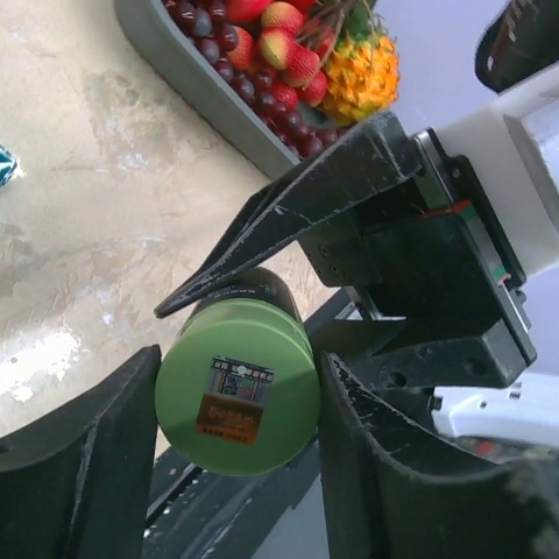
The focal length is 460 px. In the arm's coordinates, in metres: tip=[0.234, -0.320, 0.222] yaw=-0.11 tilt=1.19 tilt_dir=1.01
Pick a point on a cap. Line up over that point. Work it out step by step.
Cap: pixel (238, 402)
Going straight down, the gripper lands at: (3, 353)
Offset right in the image ≈ -0.012 m, after correcting for the viewing angle (in raw pixels, the point is right of the landing spot)
Offset up in the image ≈ -0.012 m
Image right, in the arm's axes = (cos(yaw), sin(yaw)) = (cos(-0.11), sin(-0.11)) = (0.994, -0.110)
Image up, in the arm's axes = (-sin(yaw), cos(yaw)) = (0.110, 0.994)
Move = offset right × image right + offset up × image up = -0.012 × (0.994, -0.110) + (-0.012) × (0.110, 0.994) = (-0.013, -0.011) m
Goal = tip + move = (0.234, -0.320) + (-0.013, -0.011) = (0.221, -0.331) m
Length of the move = √((-0.013)² + (-0.011)²) = 0.017 m
Lined up before the move (within 0.02 m)? 0.017 < 0.02, so yes
